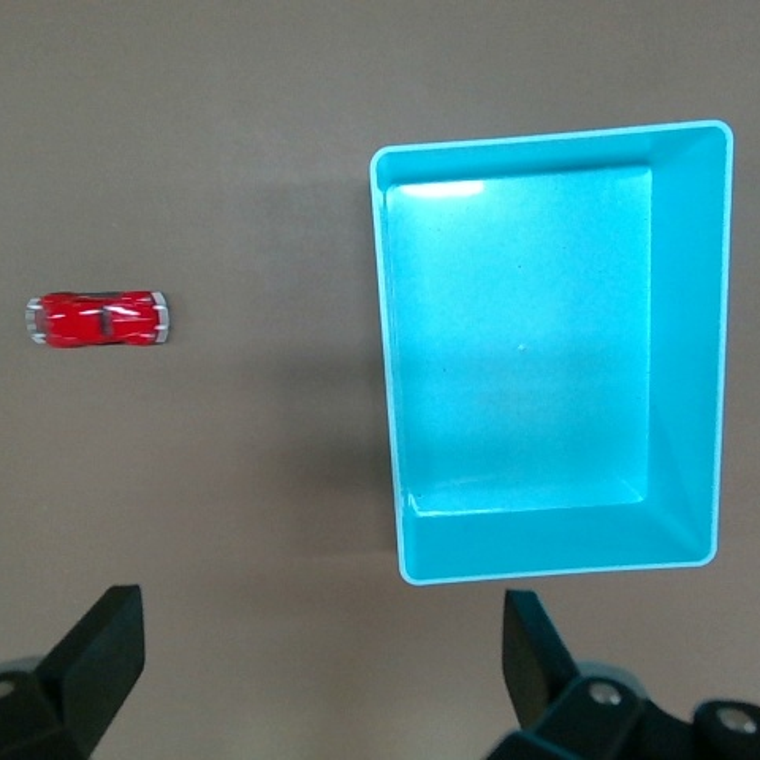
<question>fingertips to the blue box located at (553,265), forward component along the gripper's pointing direction only?
A: 10 cm
B: 72 cm
C: 37 cm
D: 19 cm</question>
<answer>C</answer>
<question>In the gripper's own coordinates, how far up or down is the blue box from its approach axis?
A: up: 12 cm
B: down: 12 cm</question>
<answer>A</answer>
<question>left or right to line up w/ the blue box?
A: left
B: right</question>
<answer>B</answer>
